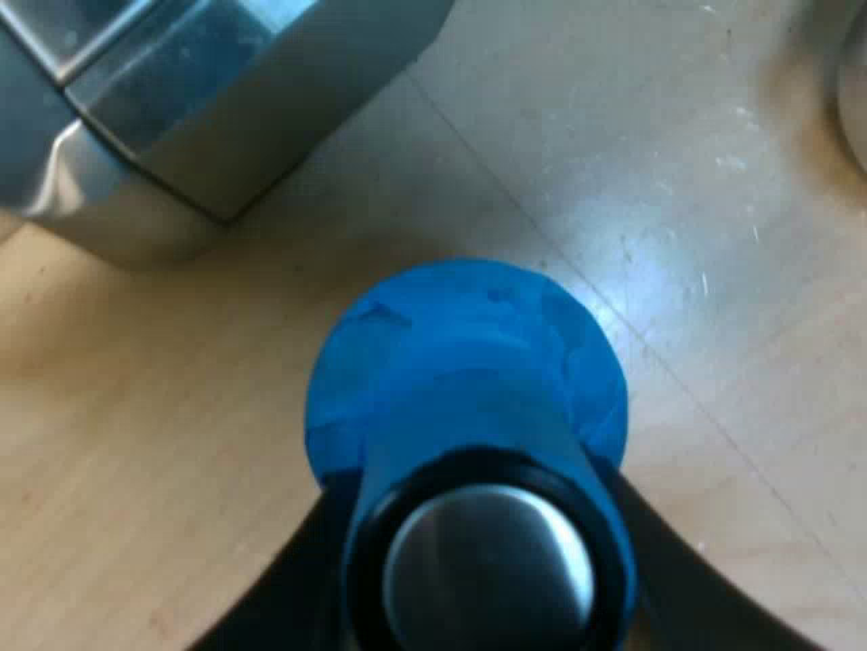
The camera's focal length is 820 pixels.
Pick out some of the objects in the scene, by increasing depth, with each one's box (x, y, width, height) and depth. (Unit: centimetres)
round metal object: [382, 484, 214, 167]; 7.4 cm
silver metal appliance: [0, 0, 452, 266]; 13.0 cm

